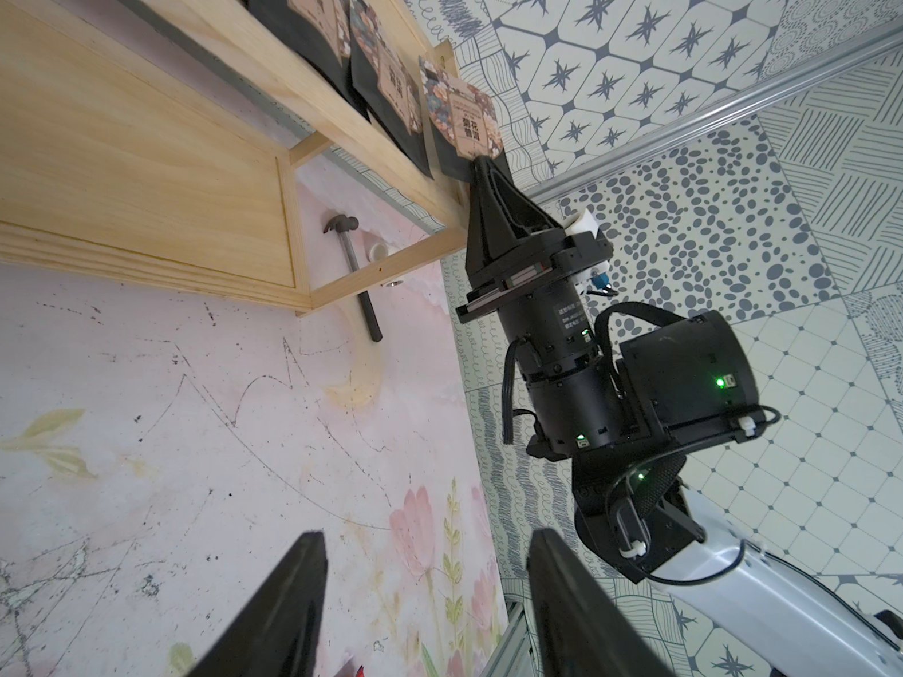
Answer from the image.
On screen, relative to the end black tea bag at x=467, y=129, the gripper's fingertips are lower.
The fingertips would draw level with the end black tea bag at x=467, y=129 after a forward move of 257 millimeters.
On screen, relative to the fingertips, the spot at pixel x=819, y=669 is lower.
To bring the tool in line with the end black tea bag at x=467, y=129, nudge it right.
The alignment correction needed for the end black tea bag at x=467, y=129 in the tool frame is 29 millimeters to the right and 86 millimeters up.
